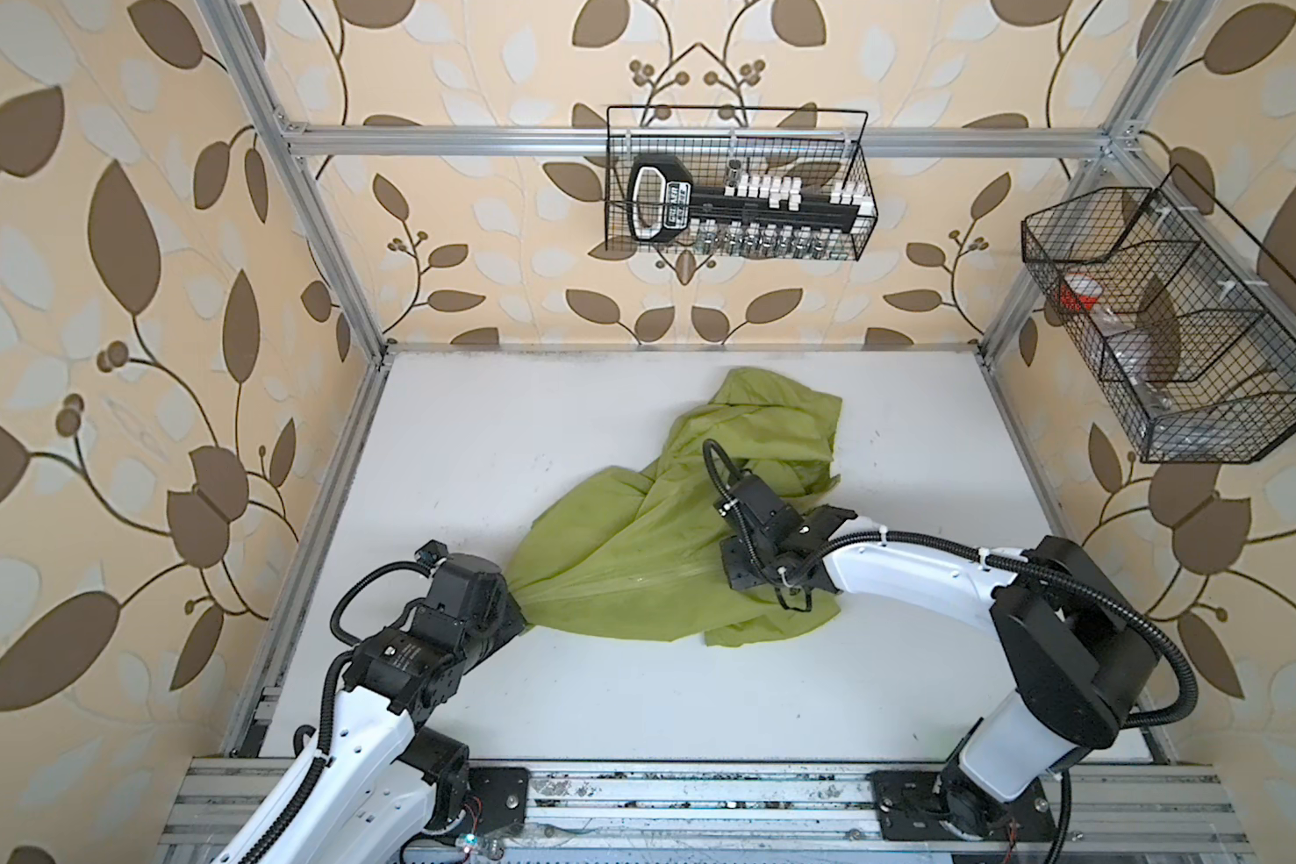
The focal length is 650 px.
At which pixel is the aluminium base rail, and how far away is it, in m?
(574, 808), 0.768 m
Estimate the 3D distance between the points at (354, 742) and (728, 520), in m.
0.415
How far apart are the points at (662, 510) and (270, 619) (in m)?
0.599
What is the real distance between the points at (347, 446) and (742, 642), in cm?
76.0
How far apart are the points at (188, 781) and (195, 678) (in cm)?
11.8
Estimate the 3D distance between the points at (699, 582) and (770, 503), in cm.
23.4
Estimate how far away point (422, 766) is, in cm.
64.8
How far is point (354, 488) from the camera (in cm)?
105.0
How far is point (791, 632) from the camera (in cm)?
85.2
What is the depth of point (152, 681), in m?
0.720
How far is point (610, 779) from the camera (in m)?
0.786
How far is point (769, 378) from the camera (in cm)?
112.3
